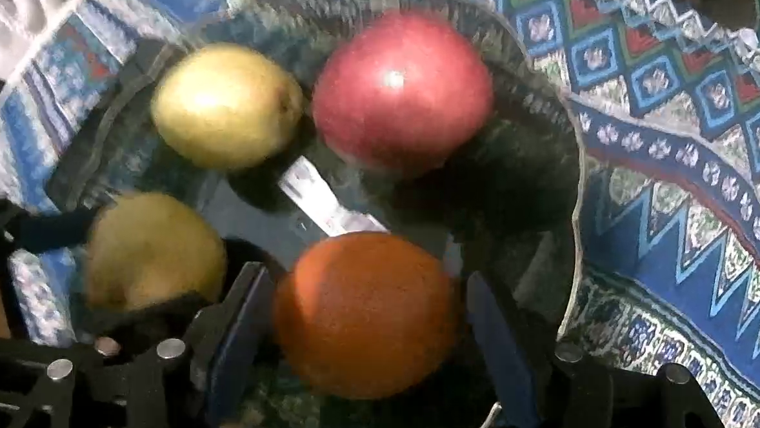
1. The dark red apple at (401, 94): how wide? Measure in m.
0.065
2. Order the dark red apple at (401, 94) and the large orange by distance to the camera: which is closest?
large orange
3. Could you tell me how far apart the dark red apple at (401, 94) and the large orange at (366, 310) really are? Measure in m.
0.073
